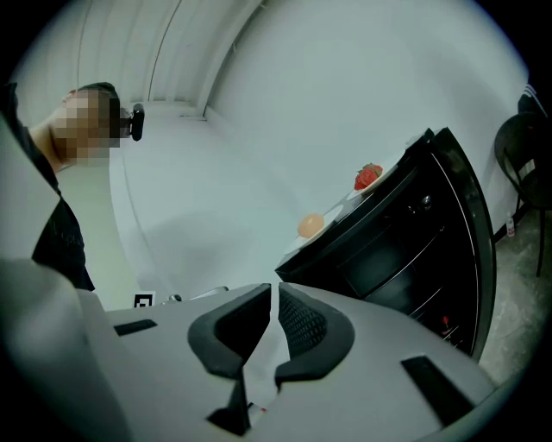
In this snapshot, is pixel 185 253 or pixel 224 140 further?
pixel 224 140

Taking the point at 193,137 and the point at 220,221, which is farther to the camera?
the point at 193,137

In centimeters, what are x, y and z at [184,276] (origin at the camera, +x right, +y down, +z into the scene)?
(-39.1, 23.5, 45.6)

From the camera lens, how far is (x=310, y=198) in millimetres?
986

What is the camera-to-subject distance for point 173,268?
0.450m

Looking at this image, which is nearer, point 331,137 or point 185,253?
point 185,253

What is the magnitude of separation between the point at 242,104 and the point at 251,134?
1.113 feet

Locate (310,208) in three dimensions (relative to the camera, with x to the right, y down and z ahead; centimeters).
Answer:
(27.0, -9.9, 101.3)

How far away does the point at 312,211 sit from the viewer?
1020mm

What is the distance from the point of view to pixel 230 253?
62.9 centimetres

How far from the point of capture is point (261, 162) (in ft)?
3.509

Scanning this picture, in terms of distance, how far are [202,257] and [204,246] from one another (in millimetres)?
58

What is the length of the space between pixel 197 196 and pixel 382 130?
116.5 centimetres

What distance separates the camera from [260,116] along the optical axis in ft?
3.021

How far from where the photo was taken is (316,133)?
77.1cm

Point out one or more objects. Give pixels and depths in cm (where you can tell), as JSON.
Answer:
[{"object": "peach food", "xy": [310, 225]}, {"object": "strawberries", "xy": [368, 177], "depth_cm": 20.7}]

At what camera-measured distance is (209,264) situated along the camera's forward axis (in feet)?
1.779

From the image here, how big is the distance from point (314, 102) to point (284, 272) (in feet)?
3.374
